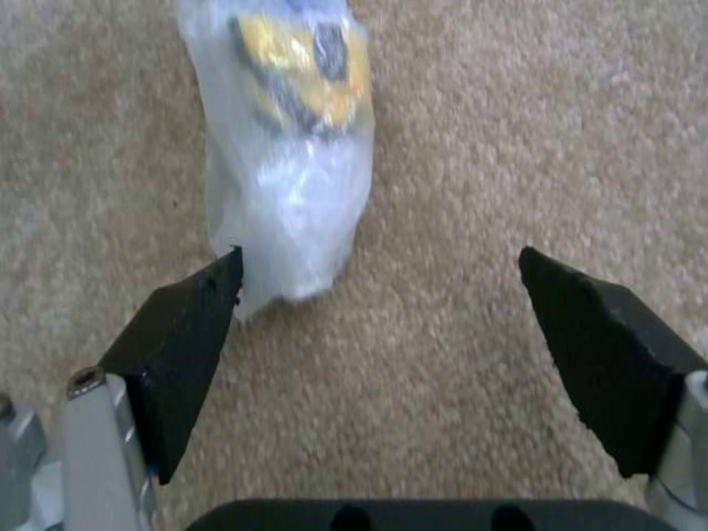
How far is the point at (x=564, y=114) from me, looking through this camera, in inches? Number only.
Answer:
6.3
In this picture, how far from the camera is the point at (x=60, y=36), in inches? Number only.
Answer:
8.2
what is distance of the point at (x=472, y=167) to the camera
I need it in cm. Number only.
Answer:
15.5
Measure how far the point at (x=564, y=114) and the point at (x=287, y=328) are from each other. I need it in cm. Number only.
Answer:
13.9
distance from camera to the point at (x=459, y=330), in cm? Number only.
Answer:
13.2
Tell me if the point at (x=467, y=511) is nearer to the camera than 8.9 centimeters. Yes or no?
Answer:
yes
